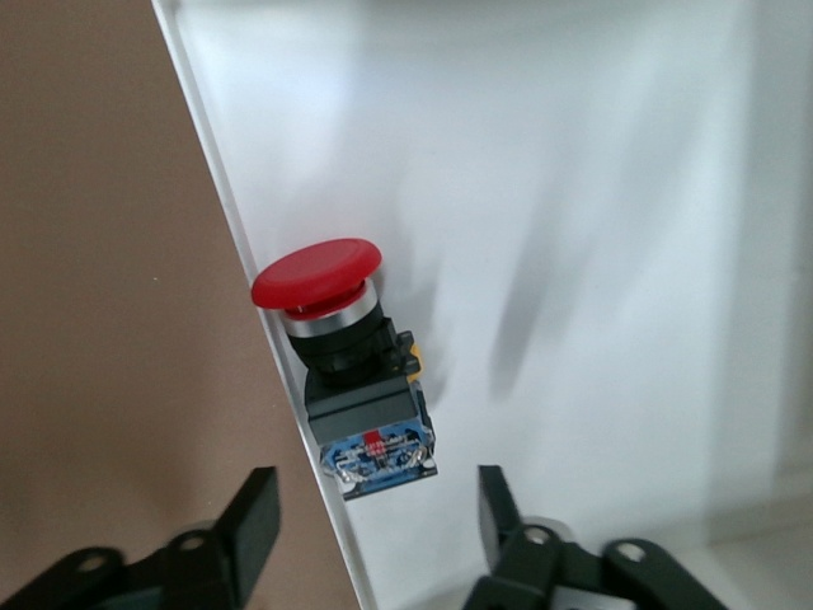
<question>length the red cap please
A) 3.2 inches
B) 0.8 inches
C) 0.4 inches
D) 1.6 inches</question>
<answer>D)</answer>
